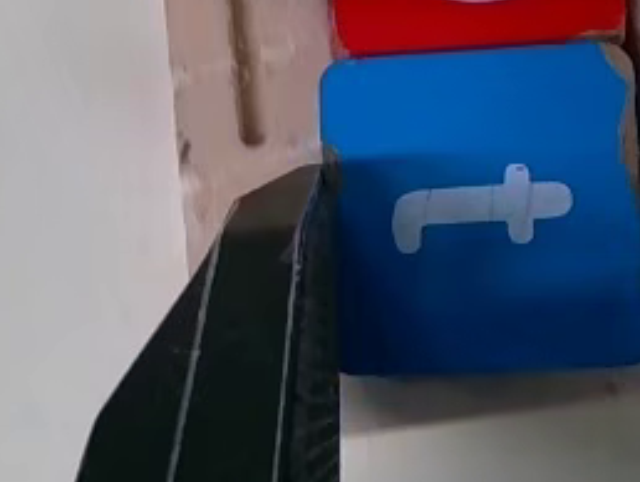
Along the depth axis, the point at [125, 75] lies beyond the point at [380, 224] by 2.6 centimeters.
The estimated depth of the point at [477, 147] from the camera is 9.5 centimeters.
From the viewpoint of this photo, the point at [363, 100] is 9.7 centimeters away.
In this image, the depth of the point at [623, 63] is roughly 9.6 centimeters.
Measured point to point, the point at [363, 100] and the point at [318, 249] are 1.8 centimeters apart.
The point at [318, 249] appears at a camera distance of 8.8 centimeters.
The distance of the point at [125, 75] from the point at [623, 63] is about 6.1 centimeters.
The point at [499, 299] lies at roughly 9.4 centimeters from the camera.
